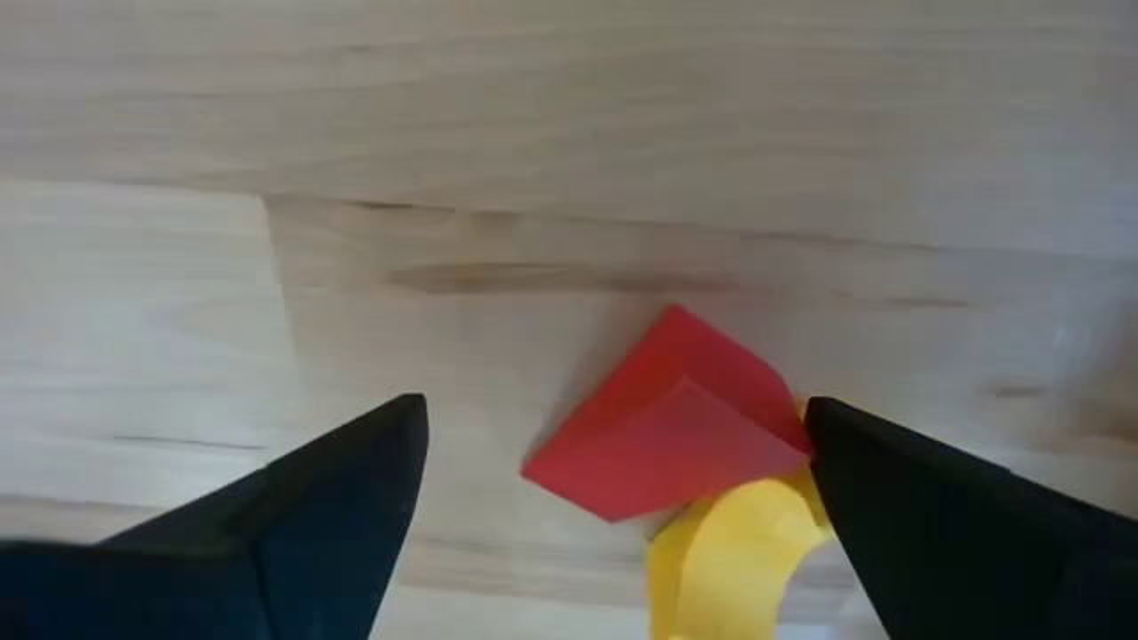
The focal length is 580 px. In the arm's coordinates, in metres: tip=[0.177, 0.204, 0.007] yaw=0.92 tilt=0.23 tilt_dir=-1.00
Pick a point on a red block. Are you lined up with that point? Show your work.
Red block: at (662, 436)
Going straight down, the gripper lands at: (621, 395)
Gap right in the image ~ 0.009 m
Gap up in the image ~ -0.005 m
Image right, in the arm's axes = (cos(yaw), sin(yaw)) = (cos(0.92), sin(0.92)) = (0.606, 0.796)
Image up, in the arm's axes = (-sin(yaw), cos(yaw)) = (-0.796, 0.606)
Move = gap right * image right + gap up * image up = 0.009 * (0.606, 0.796) + (-0.005) * (-0.796, 0.606) = (0.009, 0.004) m
New position = tip + move = (0.177, 0.204) + (0.009, 0.004) = (0.186, 0.208) m
Distance to move = sqrt(0.009**2 + 0.004**2) = 0.010 m
Lined up (within 0.02 m)? 0.010 < 0.02, so yes
